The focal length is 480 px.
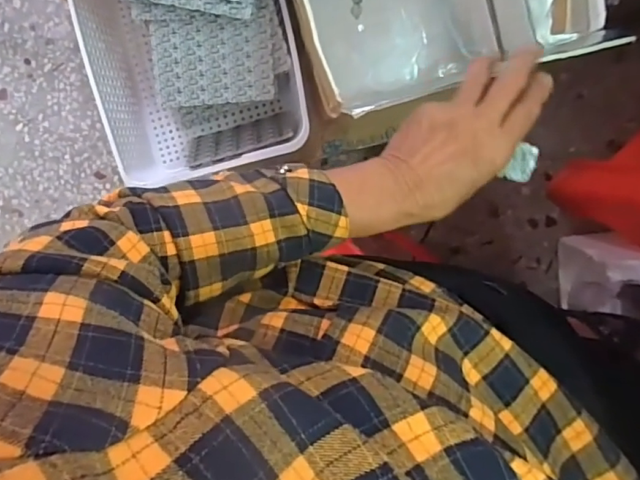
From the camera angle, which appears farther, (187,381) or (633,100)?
(633,100)

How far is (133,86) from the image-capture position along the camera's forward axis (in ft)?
2.249

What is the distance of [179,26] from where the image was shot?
55.4 centimetres

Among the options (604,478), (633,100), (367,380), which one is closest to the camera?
(367,380)

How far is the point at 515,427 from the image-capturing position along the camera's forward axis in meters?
0.361

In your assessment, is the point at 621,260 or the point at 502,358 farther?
the point at 621,260

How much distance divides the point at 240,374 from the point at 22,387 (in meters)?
0.076

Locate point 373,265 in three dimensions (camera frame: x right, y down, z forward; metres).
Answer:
(0.041, 0.019, 0.426)

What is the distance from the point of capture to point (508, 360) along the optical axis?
1.218ft

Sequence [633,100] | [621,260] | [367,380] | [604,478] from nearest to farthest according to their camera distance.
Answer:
1. [367,380]
2. [604,478]
3. [621,260]
4. [633,100]

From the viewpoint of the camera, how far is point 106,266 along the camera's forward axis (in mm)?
216

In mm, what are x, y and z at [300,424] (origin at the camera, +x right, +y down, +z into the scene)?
(-9, 65, 182)

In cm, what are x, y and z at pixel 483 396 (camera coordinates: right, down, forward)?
(10.4, 10.2, 35.8)

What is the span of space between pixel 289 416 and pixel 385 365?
139 mm

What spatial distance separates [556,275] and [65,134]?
103.9 cm

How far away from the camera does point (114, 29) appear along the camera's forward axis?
2.121 feet

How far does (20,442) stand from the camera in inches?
4.31

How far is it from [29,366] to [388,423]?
0.146 metres

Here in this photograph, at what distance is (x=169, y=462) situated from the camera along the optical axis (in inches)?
5.59

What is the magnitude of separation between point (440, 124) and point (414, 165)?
38mm

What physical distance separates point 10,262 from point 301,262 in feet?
0.721

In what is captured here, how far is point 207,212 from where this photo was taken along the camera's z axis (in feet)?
1.066

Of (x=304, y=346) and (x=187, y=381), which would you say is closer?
(x=187, y=381)
